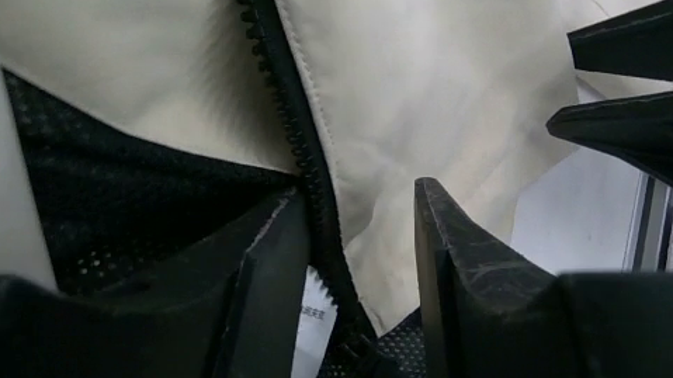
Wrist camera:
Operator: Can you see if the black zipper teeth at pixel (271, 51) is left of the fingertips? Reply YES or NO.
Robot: YES
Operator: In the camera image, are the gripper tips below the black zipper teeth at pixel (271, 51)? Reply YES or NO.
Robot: YES
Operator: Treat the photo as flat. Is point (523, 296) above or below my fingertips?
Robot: below
